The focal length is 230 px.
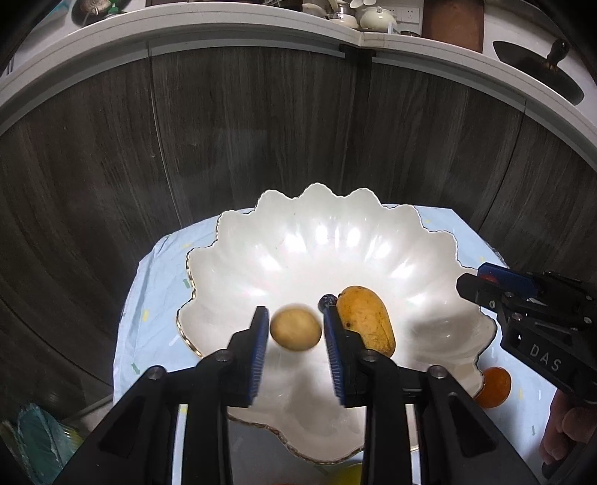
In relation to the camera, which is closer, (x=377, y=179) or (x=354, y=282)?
(x=354, y=282)

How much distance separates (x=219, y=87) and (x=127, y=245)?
282 mm

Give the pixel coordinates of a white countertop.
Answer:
[223,15]

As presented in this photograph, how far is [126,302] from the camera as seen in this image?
209mm

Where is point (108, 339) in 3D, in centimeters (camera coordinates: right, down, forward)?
(-39.6, 19.6, 32.5)

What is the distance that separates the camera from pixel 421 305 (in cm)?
22.1

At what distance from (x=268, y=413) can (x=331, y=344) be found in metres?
0.082

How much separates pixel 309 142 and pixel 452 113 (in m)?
0.310

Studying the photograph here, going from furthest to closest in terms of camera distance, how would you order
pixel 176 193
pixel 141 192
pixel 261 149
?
pixel 261 149 → pixel 176 193 → pixel 141 192

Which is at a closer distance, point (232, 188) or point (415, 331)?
point (415, 331)

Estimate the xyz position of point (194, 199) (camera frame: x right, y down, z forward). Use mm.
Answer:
(-172, -73, 352)

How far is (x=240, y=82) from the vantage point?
0.948 ft

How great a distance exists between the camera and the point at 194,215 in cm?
36.7

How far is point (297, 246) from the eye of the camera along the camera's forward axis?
10.61 inches

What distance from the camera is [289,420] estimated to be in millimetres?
124

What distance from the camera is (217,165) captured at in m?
0.350

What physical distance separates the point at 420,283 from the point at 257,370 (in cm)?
22.6

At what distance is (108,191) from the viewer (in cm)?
23.5
